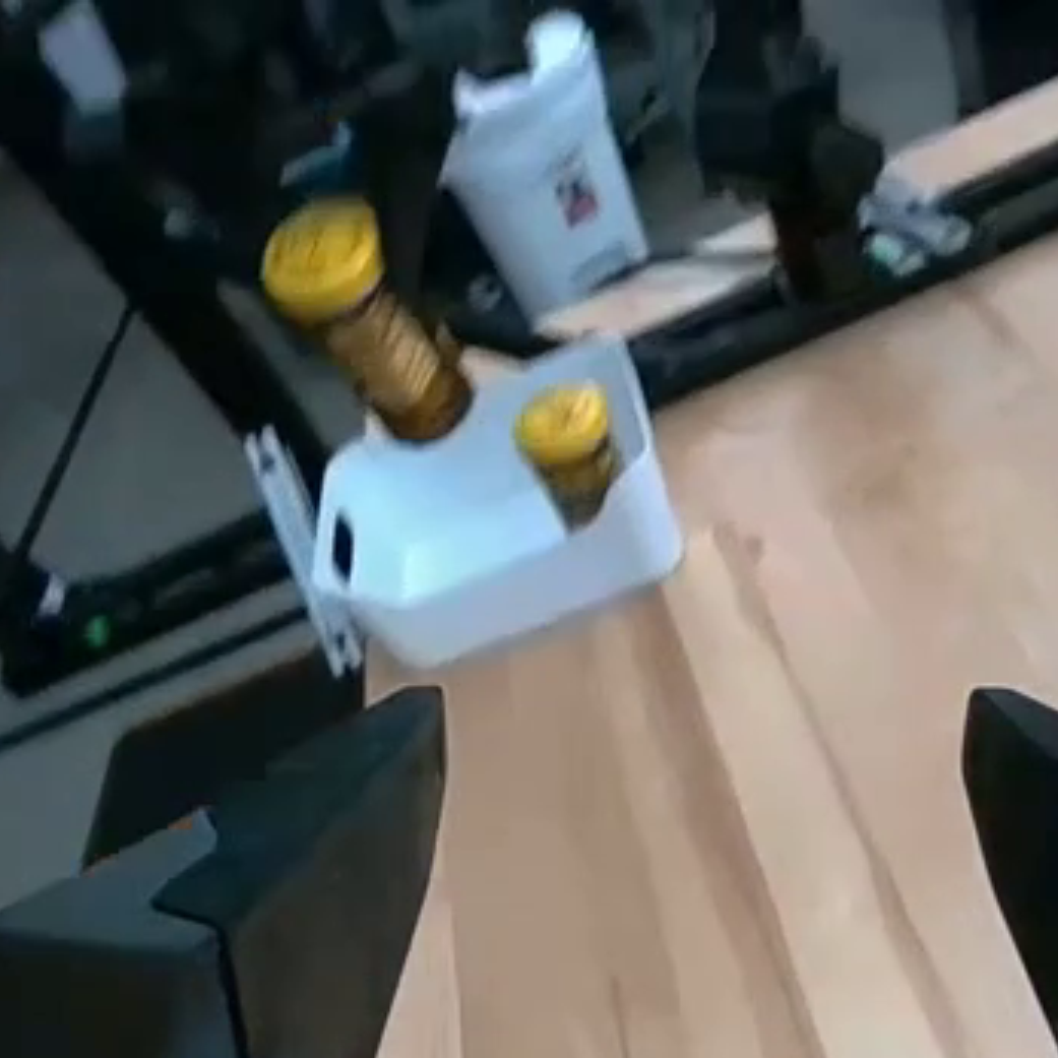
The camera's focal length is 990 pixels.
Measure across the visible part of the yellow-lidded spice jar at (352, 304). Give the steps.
Real span ~ 10.9 cm
Edge pixels: (296, 215), (436, 437)
Apparent span = sqrt((436 - 296)**2 + (437 - 215)**2) = 262 px
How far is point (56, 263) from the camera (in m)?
4.616
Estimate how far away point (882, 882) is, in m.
0.384
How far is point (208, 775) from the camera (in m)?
1.805
